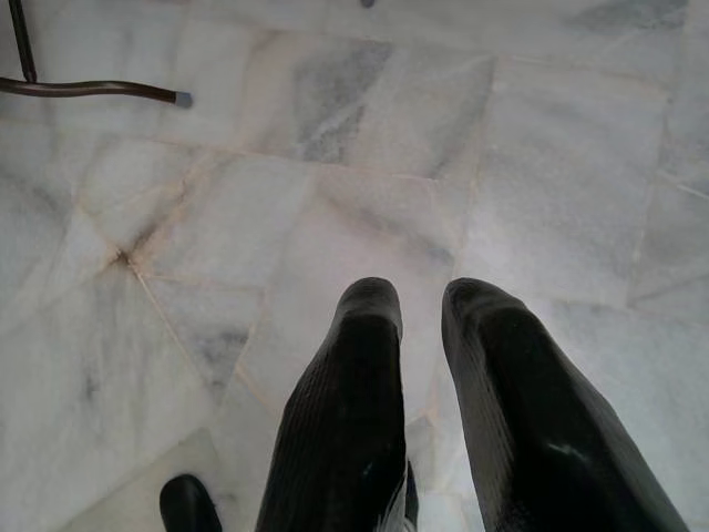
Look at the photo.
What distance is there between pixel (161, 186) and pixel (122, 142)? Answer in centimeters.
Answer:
13.2
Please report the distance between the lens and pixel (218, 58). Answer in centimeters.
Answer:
85.3
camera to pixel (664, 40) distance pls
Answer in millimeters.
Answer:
775
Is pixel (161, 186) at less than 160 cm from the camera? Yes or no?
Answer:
yes
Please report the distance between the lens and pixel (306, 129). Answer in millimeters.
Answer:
788
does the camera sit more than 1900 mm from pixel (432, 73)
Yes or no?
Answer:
no
